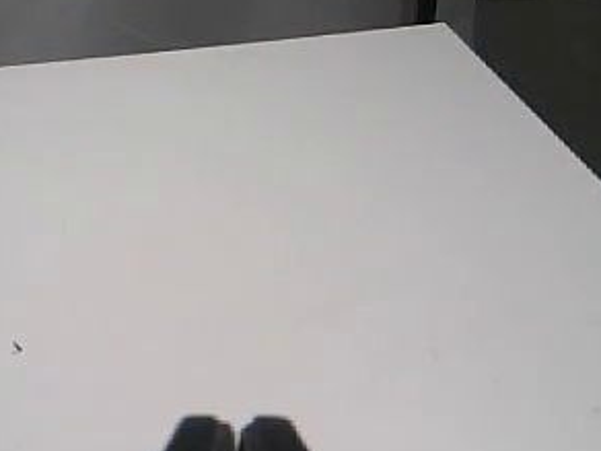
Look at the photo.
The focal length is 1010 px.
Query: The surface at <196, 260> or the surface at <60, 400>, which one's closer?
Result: The surface at <60, 400>.
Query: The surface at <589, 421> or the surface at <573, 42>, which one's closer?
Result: The surface at <589, 421>.
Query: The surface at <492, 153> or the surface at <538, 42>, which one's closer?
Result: The surface at <492, 153>.
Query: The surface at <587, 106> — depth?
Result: 80.8 in or so.
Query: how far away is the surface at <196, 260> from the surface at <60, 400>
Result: About 4.1 in.
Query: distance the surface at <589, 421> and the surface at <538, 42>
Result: Just about 80.4 in.
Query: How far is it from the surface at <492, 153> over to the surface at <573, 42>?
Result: roughly 73.9 in
